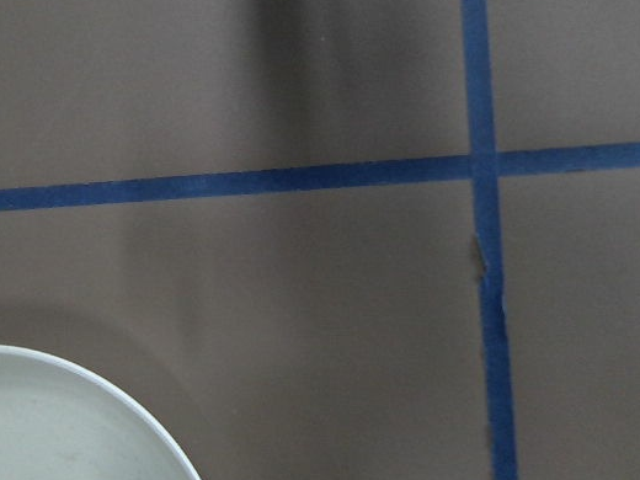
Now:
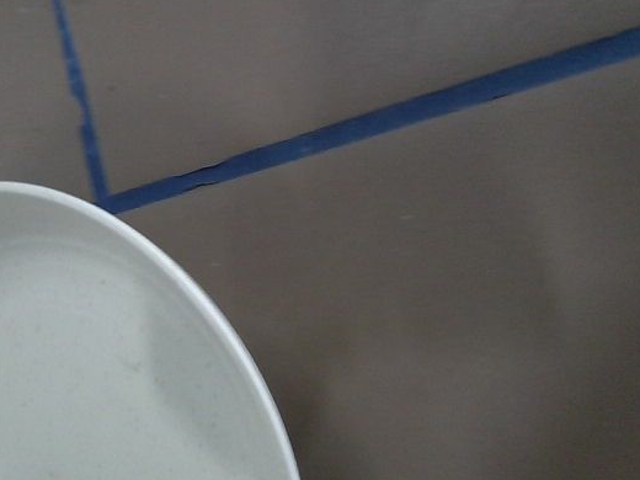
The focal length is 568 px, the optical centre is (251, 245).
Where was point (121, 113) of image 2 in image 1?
out of view
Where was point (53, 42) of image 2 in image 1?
out of view
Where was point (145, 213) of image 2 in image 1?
out of view
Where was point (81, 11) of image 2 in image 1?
out of view
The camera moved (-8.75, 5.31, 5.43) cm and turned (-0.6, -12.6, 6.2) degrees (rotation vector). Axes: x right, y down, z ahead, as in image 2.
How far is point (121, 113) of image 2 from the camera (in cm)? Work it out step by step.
Same point in image 1: out of view, so can't triangulate
Depth ≈ 26.4 cm
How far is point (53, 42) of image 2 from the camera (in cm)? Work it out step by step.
Same point in image 1: out of view, so can't triangulate
Depth ≈ 27.5 cm
